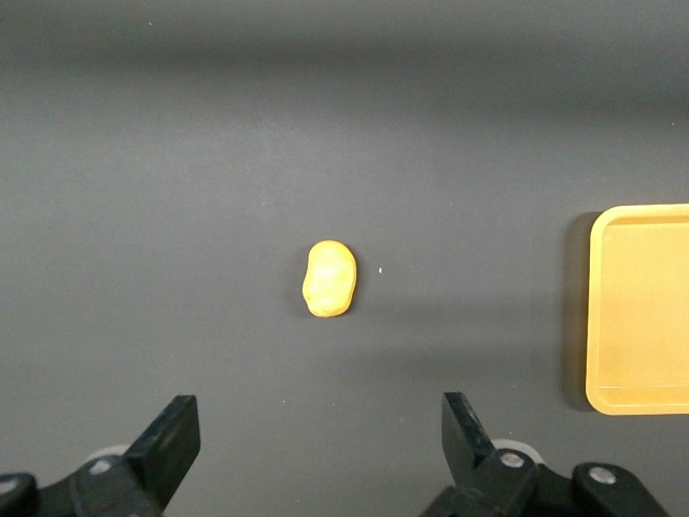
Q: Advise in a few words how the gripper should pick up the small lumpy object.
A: Grasp gently across its narrower sides.
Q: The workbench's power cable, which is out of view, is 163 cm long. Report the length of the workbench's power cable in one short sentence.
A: The workbench's power cable is 163 cm long.
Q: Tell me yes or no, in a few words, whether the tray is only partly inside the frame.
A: Yes, it's cut off.
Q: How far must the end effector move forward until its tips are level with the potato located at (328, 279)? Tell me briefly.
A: Still 327 millimeters.
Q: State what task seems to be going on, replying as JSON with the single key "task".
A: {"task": "picking up the small yellow object, probably to place it in the tray"}
